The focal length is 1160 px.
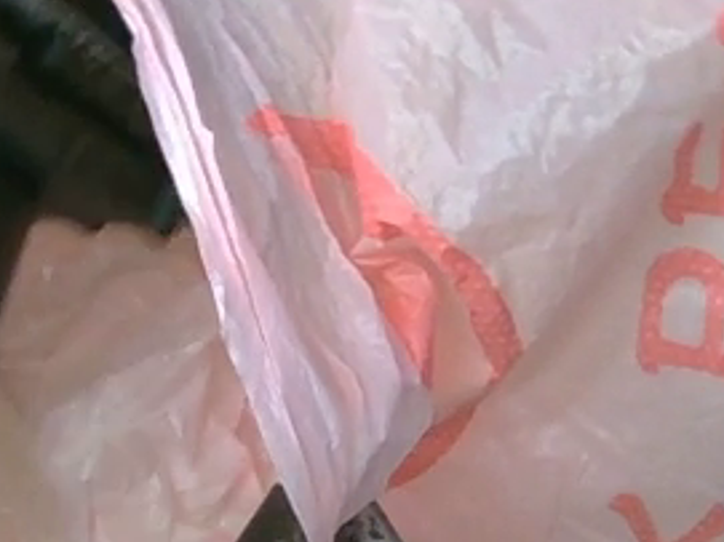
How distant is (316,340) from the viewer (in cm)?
12.8

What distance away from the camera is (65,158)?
0.633 ft

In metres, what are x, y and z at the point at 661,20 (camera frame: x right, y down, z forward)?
(0.040, -0.033, 0.155)

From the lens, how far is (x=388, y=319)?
0.440 ft

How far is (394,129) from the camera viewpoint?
0.473 feet

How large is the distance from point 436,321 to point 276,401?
0.03 metres

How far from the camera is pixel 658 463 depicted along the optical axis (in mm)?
161

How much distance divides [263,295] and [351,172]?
22mm

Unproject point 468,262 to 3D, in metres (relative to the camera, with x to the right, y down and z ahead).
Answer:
(0.013, -0.001, 0.142)

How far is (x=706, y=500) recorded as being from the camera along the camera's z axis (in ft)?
0.54

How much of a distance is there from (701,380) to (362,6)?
0.07 meters

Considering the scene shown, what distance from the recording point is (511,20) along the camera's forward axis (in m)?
0.15

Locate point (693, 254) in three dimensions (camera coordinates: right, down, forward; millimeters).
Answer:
(45, -2, 160)

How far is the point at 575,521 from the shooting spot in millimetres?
159

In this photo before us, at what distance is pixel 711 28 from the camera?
156mm
